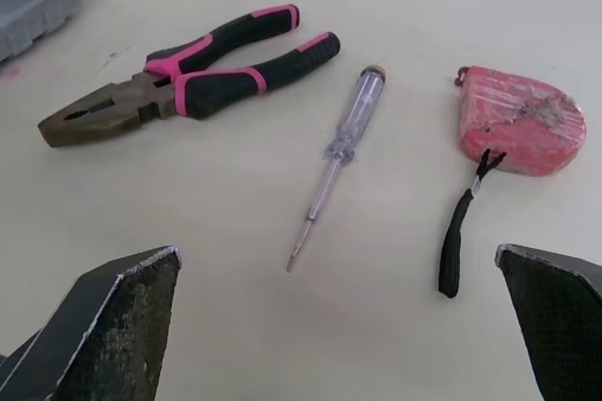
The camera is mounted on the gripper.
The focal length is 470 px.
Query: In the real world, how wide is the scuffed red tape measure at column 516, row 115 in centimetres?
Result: 5.8 centimetres
